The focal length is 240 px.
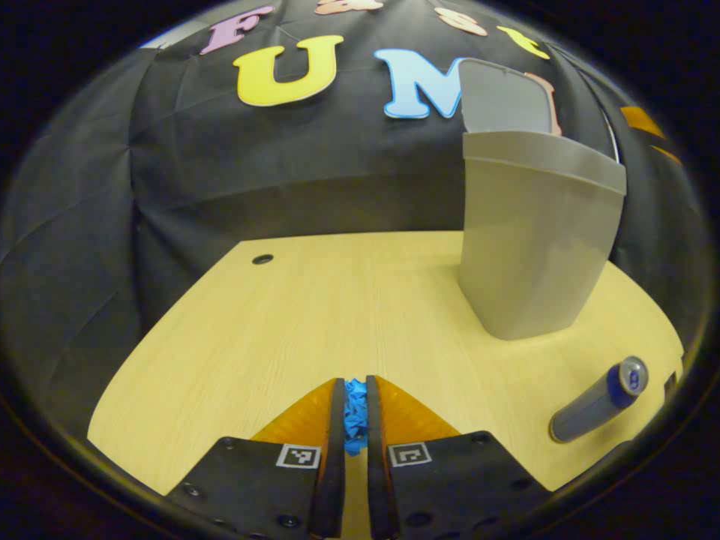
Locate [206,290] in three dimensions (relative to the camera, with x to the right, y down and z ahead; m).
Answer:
(-0.336, 0.049, 0.448)

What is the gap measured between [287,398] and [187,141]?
878 millimetres

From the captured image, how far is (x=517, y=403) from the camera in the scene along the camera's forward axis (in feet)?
0.62

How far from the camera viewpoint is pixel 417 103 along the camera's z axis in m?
0.50

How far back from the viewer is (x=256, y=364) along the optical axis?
0.28 metres

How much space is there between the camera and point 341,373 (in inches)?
10.45

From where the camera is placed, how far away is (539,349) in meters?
0.25

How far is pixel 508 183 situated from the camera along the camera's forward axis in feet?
0.72

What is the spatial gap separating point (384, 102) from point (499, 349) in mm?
696

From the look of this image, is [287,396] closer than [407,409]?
No

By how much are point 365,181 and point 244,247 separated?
0.42 m

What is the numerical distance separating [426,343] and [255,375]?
23.1 cm

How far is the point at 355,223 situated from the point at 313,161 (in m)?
0.25

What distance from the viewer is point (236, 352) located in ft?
0.96

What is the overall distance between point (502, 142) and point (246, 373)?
1.488 ft

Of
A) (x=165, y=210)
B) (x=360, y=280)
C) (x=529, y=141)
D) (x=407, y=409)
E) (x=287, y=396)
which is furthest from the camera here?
(x=165, y=210)

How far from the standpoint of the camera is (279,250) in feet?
2.04

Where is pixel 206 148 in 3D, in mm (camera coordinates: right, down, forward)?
(-485, -450, 561)

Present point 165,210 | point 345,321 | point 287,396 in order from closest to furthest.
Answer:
point 287,396
point 345,321
point 165,210

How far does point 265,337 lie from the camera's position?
1.068 ft

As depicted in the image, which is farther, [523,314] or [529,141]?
[523,314]

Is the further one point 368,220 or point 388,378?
point 368,220

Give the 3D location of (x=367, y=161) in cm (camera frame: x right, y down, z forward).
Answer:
(2.3, -34.6, 61.2)
